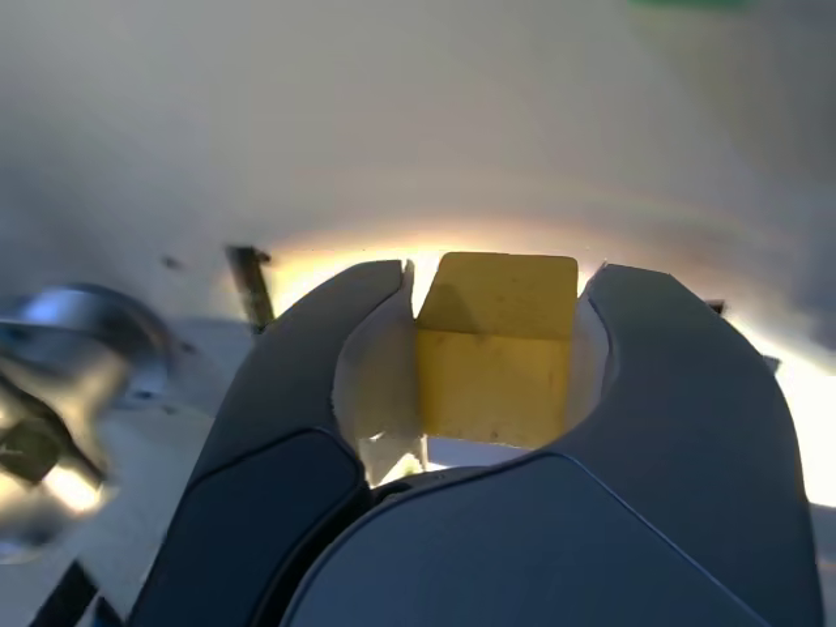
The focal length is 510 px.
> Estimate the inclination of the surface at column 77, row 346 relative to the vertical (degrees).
4
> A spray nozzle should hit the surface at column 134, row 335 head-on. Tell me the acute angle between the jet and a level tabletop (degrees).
50
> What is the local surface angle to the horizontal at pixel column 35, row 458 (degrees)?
71
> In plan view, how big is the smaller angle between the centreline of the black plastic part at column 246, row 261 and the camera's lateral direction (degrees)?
85
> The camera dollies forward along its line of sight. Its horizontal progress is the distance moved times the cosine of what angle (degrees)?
56
